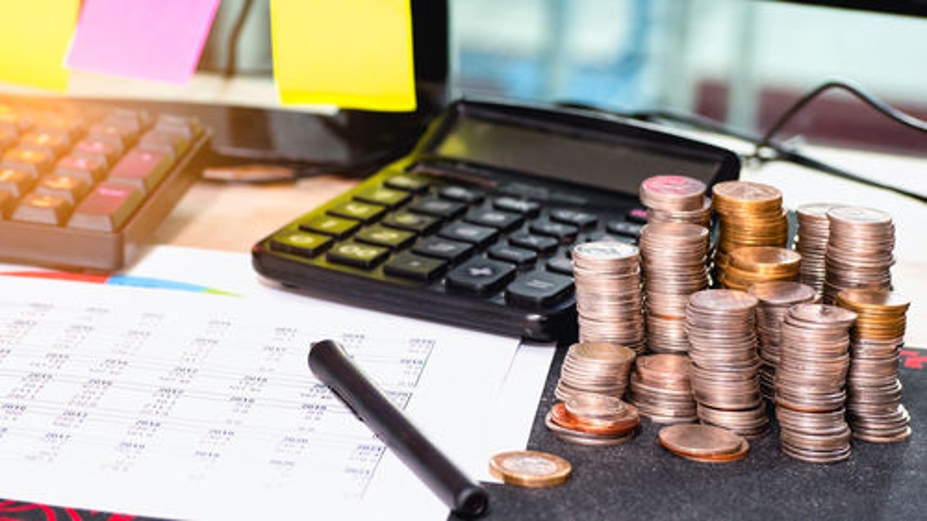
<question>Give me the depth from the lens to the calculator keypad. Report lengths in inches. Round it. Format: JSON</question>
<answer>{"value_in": 27}</answer>
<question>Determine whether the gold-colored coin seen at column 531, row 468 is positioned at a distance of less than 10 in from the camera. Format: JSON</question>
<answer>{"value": false}</answer>
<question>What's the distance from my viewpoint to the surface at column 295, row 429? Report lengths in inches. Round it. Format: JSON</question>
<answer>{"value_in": 23}</answer>
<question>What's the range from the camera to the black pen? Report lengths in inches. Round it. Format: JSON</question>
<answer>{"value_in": 22}</answer>
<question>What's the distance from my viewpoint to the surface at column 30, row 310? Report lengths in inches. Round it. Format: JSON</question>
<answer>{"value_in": 26}</answer>
